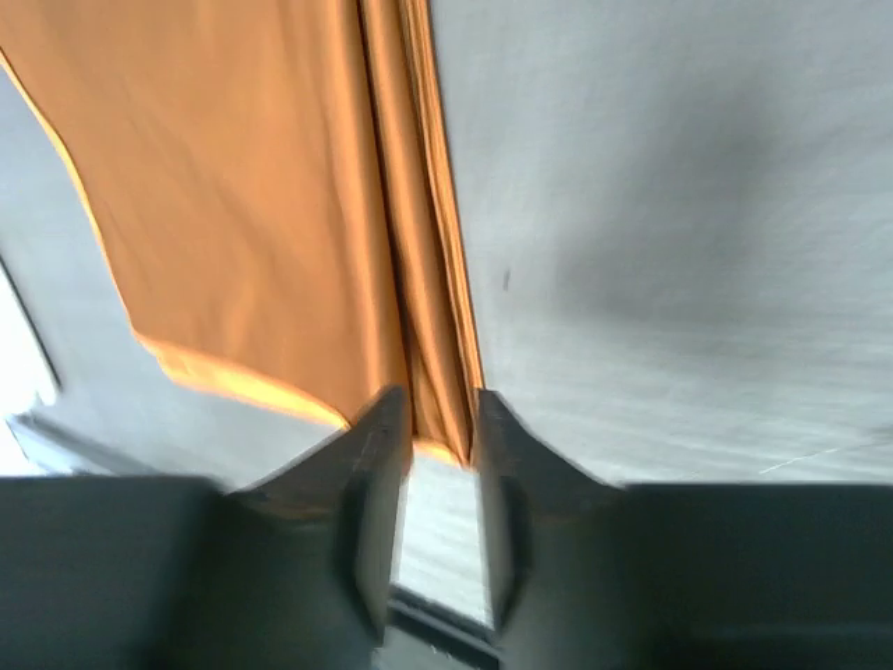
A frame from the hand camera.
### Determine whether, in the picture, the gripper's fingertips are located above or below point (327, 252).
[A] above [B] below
[B] below

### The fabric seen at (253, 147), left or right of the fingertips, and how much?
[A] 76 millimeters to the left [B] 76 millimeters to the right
[A] 76 millimeters to the left

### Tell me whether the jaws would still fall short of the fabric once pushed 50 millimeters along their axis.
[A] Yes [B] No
[A] Yes

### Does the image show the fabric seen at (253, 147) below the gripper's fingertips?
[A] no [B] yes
[A] no

